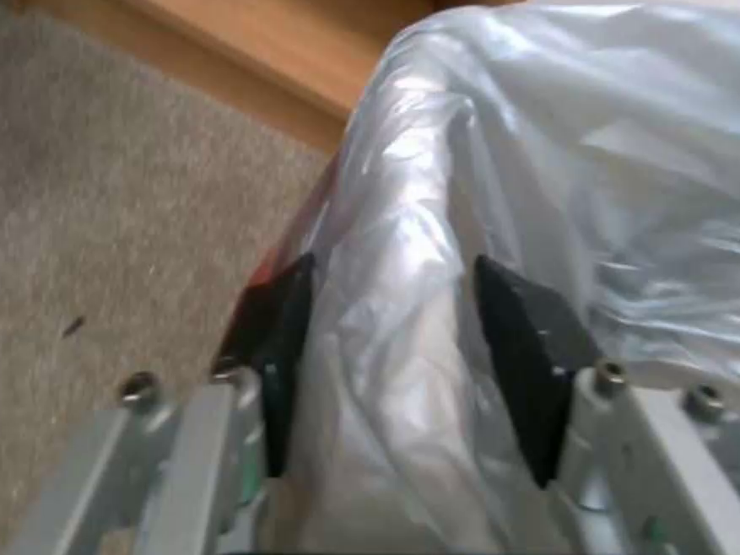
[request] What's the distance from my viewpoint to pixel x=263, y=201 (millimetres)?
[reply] 397mm
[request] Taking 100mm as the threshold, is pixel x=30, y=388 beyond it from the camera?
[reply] yes
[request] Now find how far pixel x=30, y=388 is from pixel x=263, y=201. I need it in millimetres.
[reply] 211mm
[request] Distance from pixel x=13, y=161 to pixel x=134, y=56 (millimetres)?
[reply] 124mm
